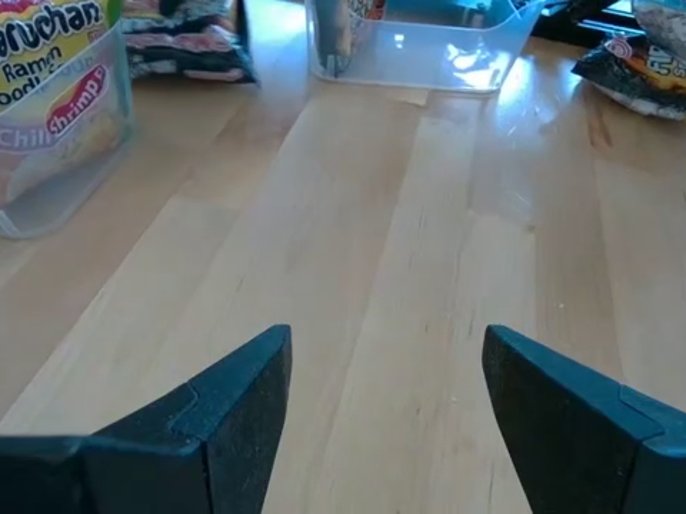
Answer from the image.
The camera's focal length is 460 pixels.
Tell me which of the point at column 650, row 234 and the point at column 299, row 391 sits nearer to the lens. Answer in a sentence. Of the point at column 299, row 391 and the point at column 650, row 234, the one nearer the lens is the point at column 299, row 391.
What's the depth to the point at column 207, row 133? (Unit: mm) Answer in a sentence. The distance from the camera to the point at column 207, row 133 is 346 millimeters.
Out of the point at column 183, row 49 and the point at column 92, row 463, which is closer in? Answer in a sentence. Looking at the point at column 183, row 49 and the point at column 92, row 463, the camera sits closer to the point at column 92, row 463.
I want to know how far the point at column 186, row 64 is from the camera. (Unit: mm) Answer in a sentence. The estimated depth of the point at column 186, row 64 from the camera is 365 millimeters.
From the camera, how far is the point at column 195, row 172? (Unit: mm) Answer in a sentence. The point at column 195, row 172 has a depth from the camera of 317 millimeters.
